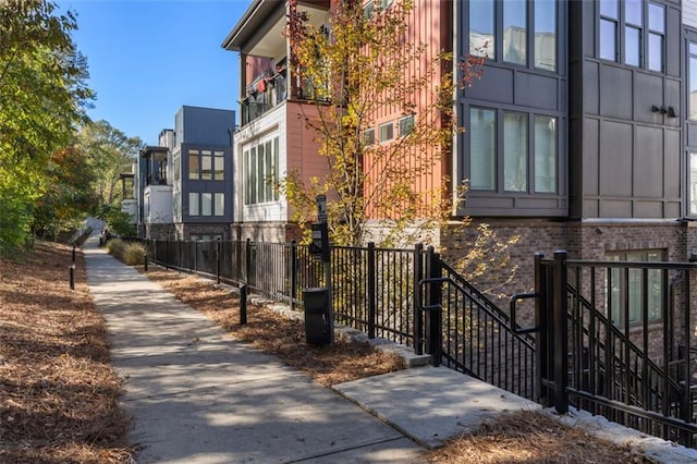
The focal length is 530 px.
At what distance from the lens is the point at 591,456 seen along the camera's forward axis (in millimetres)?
3297

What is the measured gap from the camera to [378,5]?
8305 millimetres

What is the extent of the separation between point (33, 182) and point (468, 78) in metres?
11.5

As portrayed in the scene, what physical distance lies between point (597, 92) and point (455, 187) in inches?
196

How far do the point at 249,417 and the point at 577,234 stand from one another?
32.2ft

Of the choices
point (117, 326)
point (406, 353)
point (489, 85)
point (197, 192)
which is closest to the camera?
point (406, 353)

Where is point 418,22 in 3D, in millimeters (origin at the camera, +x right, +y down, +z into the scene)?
(1520, -4538, 11445)

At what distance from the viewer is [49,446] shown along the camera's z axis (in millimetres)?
3617

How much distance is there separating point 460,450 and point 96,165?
40668 millimetres

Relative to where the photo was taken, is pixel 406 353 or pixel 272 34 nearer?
pixel 406 353

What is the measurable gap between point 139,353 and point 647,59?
13.5m

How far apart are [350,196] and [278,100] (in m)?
7.82

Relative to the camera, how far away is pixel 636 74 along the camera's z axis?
1309 centimetres

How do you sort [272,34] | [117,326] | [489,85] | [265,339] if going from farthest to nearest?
[272,34] → [489,85] → [117,326] → [265,339]

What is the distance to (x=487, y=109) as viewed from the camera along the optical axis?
11.1m

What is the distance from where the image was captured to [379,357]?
5961 mm

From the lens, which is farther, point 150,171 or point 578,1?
point 150,171

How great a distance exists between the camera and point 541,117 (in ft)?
39.1

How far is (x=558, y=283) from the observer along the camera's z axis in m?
4.16

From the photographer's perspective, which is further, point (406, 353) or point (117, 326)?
point (117, 326)

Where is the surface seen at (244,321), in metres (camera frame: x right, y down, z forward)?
(-1.65, 1.43, 8.39)

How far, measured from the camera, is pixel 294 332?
752cm

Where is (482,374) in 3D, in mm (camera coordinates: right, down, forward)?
(2732, 2887, 10742)
